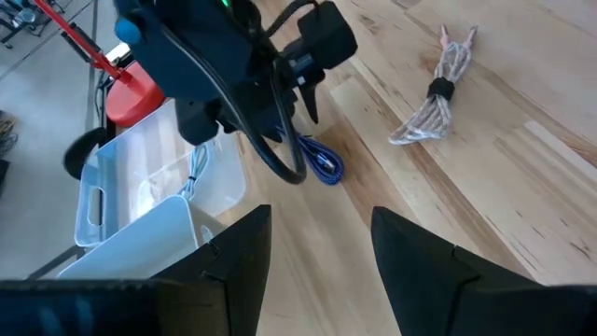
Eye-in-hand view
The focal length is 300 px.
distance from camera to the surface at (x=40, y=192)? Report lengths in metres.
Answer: 2.522 metres
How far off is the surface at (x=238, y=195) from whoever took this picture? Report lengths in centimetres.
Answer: 37.5 centimetres
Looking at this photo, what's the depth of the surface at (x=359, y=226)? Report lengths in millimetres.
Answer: 293 millimetres
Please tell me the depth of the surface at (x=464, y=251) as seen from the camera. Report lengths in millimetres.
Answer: 72 millimetres
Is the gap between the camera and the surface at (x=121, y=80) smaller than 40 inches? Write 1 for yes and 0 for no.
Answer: 1
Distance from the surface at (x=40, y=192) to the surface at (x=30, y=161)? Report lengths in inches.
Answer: 24.1 inches
